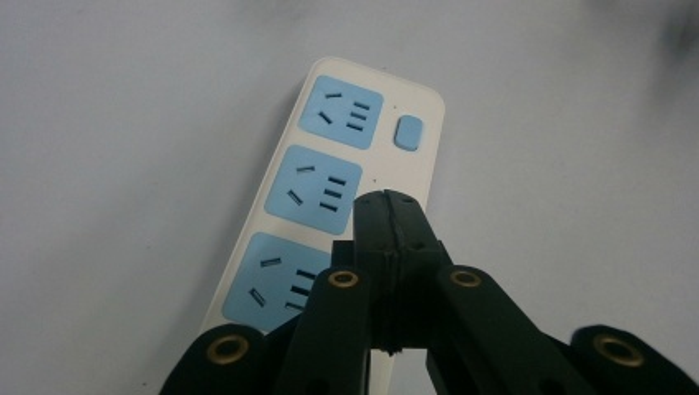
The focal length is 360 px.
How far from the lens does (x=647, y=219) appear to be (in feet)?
0.670

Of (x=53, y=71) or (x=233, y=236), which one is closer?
(x=233, y=236)

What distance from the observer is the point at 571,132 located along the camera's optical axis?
0.727ft

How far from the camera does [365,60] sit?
221mm

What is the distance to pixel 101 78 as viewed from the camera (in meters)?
0.190

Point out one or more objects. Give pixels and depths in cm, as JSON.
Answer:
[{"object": "switch", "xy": [411, 134], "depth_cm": 16.7}, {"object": "strip", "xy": [330, 188], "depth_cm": 15.3}]

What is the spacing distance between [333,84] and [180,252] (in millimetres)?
107

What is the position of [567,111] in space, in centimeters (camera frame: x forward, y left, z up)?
(22.8, -14.2, 5.5)

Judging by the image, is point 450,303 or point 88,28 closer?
point 450,303

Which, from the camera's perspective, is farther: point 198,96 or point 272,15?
point 272,15

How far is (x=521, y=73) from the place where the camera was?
235 millimetres

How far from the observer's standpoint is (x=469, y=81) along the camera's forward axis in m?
0.226

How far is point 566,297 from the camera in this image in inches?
7.04

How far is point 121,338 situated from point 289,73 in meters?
0.157

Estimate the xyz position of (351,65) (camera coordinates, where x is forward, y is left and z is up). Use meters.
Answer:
(0.181, -0.002, 0.067)

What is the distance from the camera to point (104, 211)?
0.164 metres

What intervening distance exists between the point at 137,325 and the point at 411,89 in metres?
0.164

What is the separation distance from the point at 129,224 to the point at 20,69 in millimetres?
109
